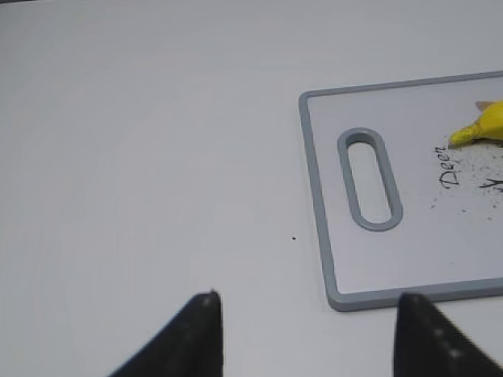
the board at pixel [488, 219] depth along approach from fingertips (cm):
27.6
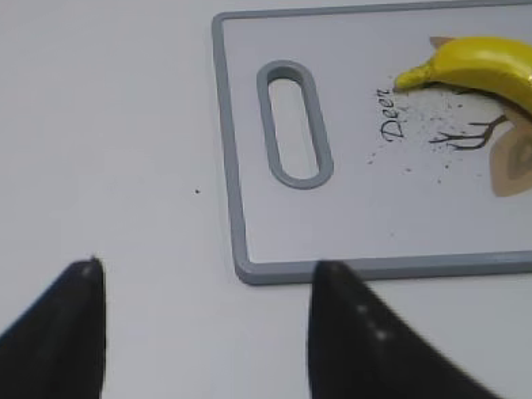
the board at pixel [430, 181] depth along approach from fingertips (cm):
27.4
